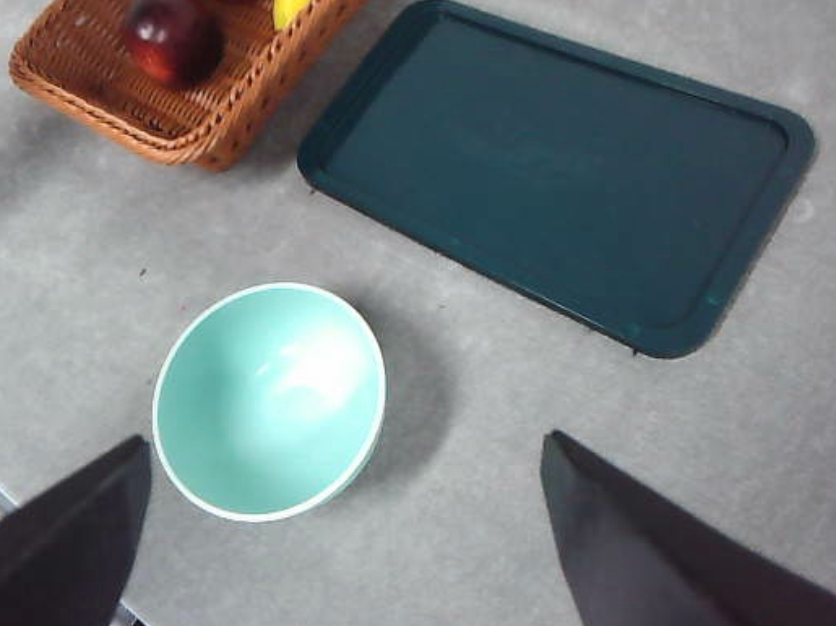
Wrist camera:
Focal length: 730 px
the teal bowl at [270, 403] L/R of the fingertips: left
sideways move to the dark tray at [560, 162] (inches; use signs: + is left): -5.0
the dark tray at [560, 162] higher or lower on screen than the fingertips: higher
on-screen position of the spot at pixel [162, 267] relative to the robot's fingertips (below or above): above
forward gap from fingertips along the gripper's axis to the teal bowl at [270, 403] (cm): 25.3
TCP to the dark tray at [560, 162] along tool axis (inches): 12.7
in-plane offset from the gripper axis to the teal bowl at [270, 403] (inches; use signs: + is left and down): 1.7, 5.5
